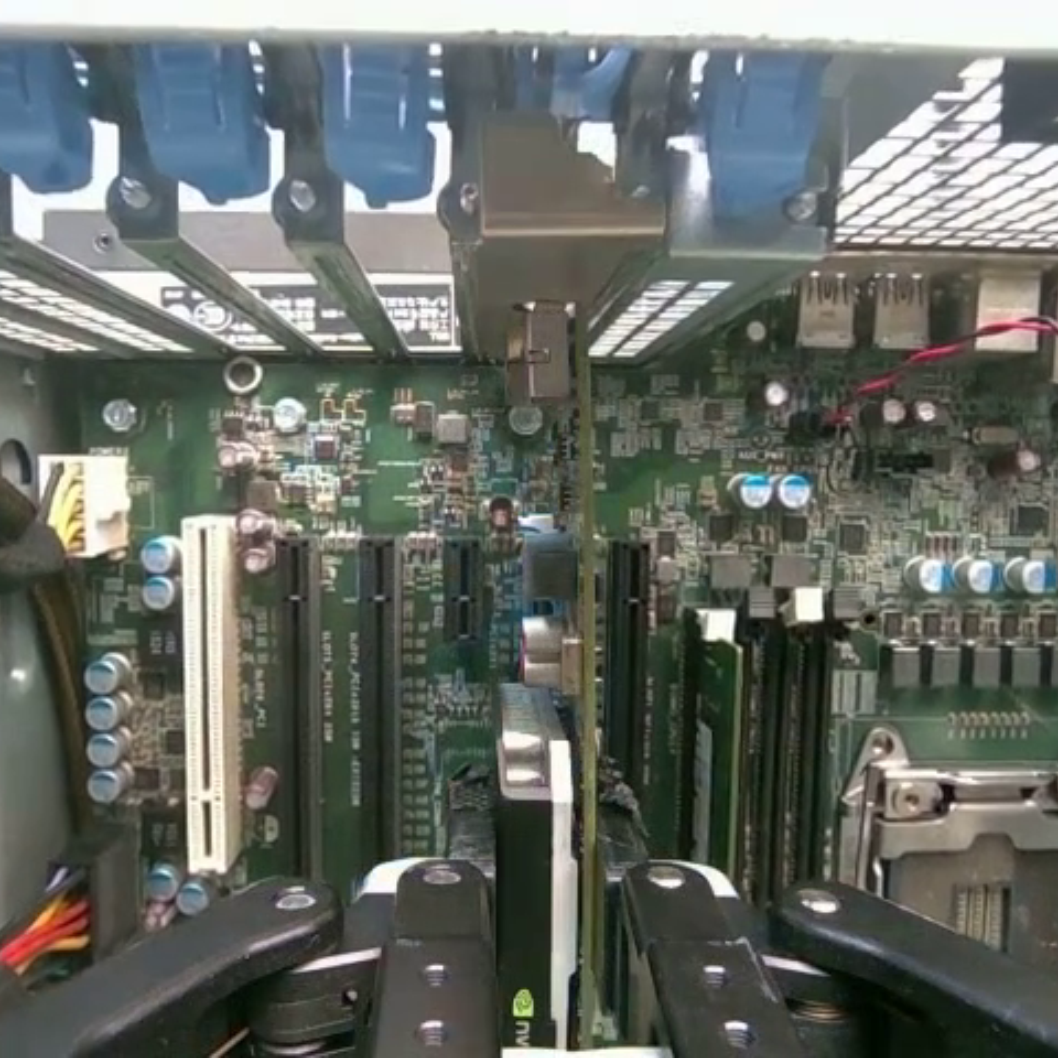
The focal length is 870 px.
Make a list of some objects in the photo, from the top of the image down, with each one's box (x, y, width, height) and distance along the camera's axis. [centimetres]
- blue plastic latch: [132, 44, 139, 161]; 9.0 cm
- blue plastic latch: [322, 46, 112, 161]; 9.4 cm
- blue plastic latch: [551, 48, 82, 73]; 9.5 cm
- blue plastic latch: [699, 53, 128, 167]; 9.2 cm
- white PCI slot: [181, 516, 61, 357]; 20.4 cm
- silver capacitor: [139, 536, 44, 39]; 20.9 cm
- black PCI slot: [359, 538, 42, 330]; 21.2 cm
- black PCI slot: [276, 538, 48, 339]; 20.9 cm
- black PCI slot: [443, 538, 42, 106]; 21.0 cm
- black PCI slot: [602, 542, 48, 256]; 21.0 cm
- silver capacitor: [1003, 558, 46, 37]; 21.1 cm
- silver capacitor: [84, 652, 50, 42]; 21.0 cm
- silver capacitor: [84, 692, 50, 40]; 21.0 cm
- silver capacitor: [86, 727, 46, 42]; 21.0 cm
- silver capacitor: [86, 763, 46, 42]; 21.1 cm

